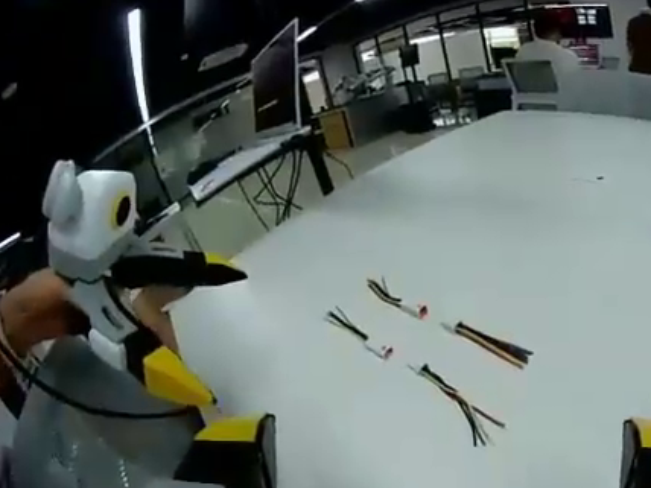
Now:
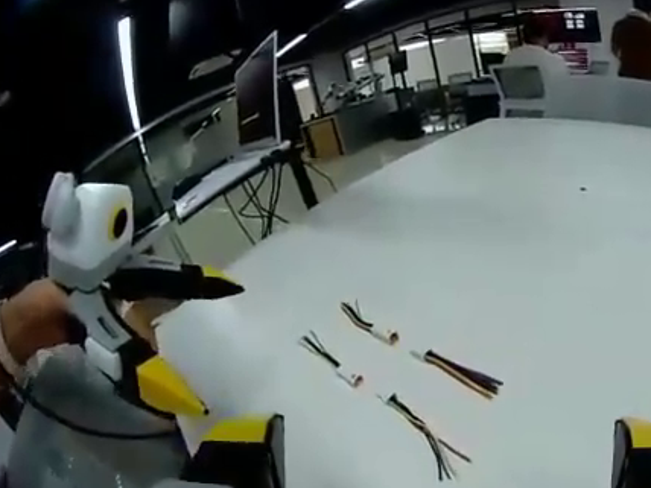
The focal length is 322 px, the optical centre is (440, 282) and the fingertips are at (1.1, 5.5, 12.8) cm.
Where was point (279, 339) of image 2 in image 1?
[302, 317]
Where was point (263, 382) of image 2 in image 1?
[285, 361]
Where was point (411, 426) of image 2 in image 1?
[443, 394]
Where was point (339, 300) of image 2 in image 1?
[365, 277]
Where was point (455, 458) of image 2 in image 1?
[489, 424]
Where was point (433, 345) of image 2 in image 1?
[462, 318]
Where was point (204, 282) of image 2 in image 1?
[207, 268]
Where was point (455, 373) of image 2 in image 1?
[486, 343]
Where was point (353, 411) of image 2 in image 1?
[383, 382]
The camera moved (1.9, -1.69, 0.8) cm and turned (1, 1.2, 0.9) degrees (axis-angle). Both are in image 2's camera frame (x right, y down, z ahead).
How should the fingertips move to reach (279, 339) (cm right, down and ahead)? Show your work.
In image 1: (302, 317)
Lens distortion: too large to triangulate
Depth by eye ~ 31.5 cm
Right of the camera ~ -17.5 cm
Down from the camera ~ 6.3 cm
Offset = (right, down, depth) - fingertips = (-17.5, 6.3, 31.5) - (1.1, 5.5, 12.8) = (-18.6, 0.8, 18.7) cm
Would the fingertips close on that exact spot? no
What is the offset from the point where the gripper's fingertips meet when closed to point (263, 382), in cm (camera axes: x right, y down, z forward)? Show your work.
In image 1: (285, 361)
Lens distortion: too large to triangulate
Depth by eye ~ 26.8 cm
Right of the camera ~ -17.1 cm
Down from the camera ~ 9.7 cm
Offset = (right, down, depth) - fingertips = (-17.1, 9.7, 26.8) - (1.1, 5.5, 12.8) = (-18.2, 4.2, 14.0) cm
Would the fingertips close on that exact spot? no
